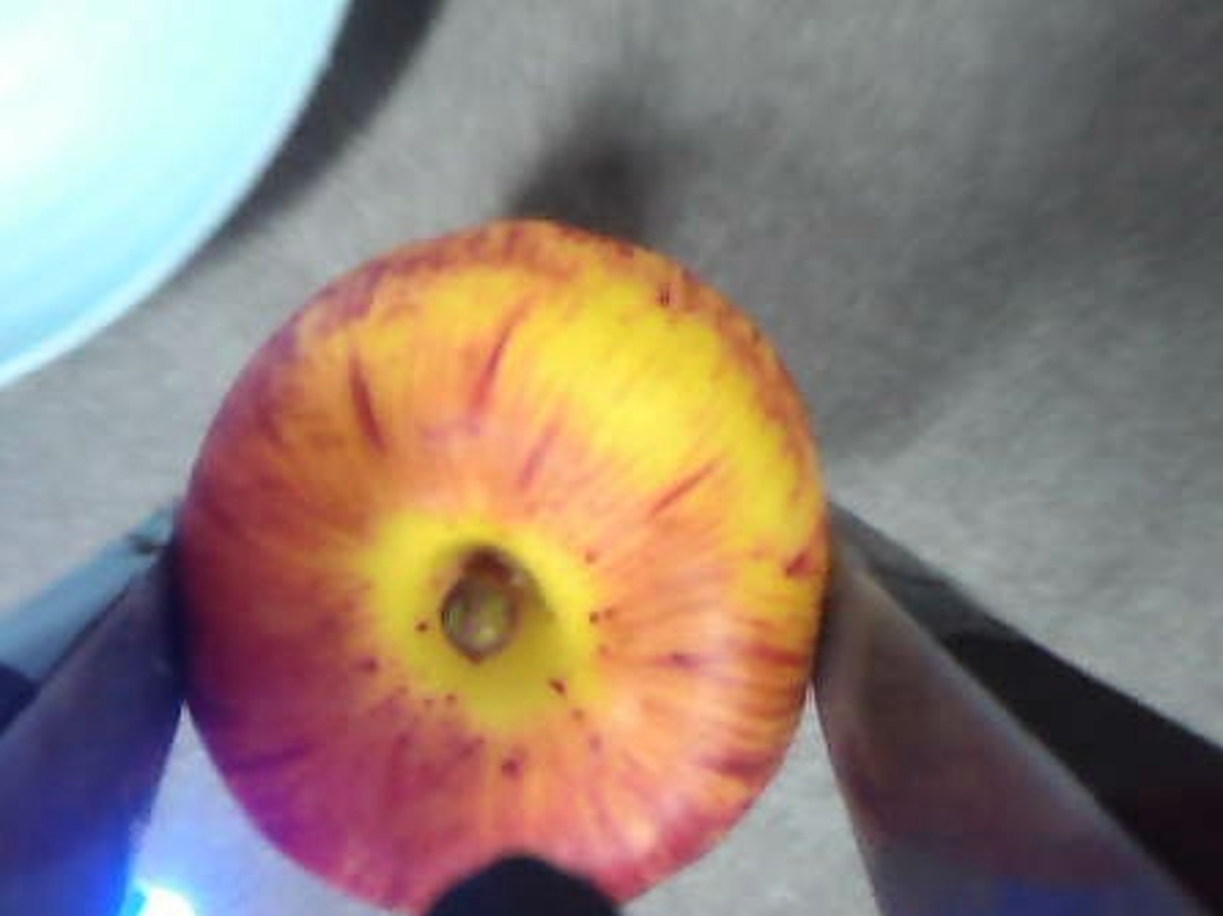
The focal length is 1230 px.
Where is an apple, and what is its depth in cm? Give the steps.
Pixel: (500, 530)
Edge pixels: (178, 581), (827, 546)
Span in the image = √((827 − 178)² + (581 − 546)²) = 650 px
Actual span ≈ 6.5 cm
Depth = focal length × actual span / span in the image = 1230 × 6.5 / 650 = 12.3 cm
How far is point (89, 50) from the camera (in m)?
0.194
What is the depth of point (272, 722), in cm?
12.0
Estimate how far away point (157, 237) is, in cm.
17.7
